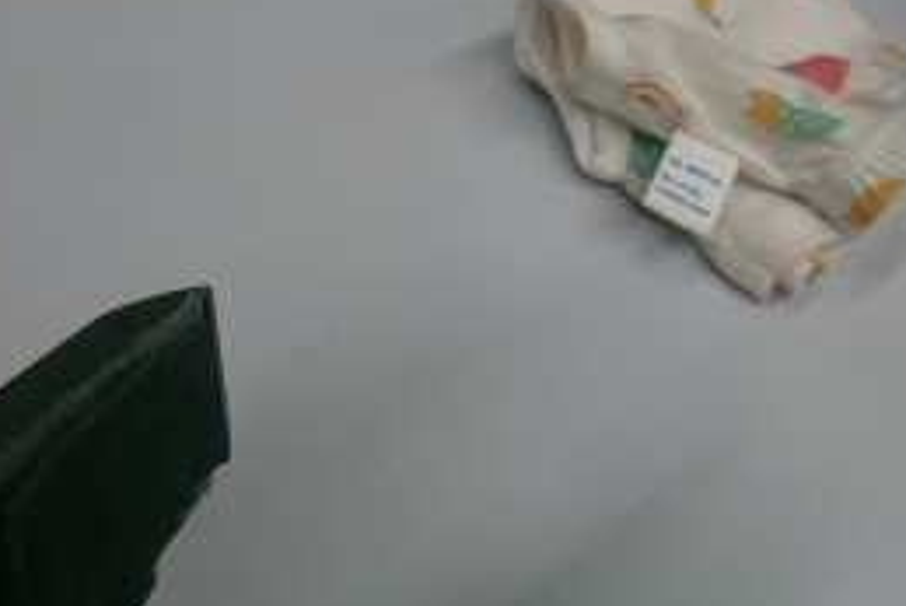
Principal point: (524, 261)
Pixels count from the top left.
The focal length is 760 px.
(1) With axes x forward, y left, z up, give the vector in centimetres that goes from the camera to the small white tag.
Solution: (21.0, -4.7, 2.4)
